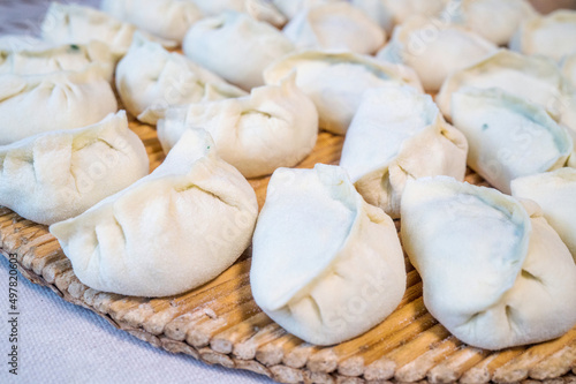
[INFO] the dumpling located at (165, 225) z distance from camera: 10 inches
